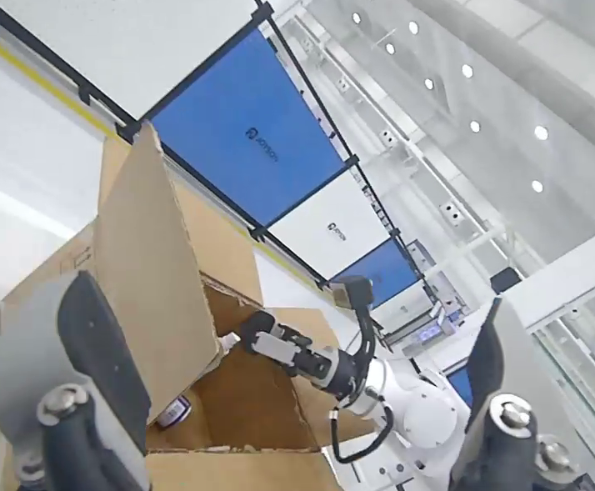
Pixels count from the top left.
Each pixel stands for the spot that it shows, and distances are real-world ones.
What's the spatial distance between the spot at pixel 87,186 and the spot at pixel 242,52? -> 1.25 m
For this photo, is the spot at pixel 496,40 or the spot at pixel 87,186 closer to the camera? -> the spot at pixel 87,186
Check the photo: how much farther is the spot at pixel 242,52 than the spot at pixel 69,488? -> 2.44 m
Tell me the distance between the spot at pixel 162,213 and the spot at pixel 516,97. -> 6.85 m
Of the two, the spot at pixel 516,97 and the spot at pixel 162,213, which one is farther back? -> the spot at pixel 516,97
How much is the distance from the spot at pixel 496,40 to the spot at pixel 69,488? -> 7.10 m
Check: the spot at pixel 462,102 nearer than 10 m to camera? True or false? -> true
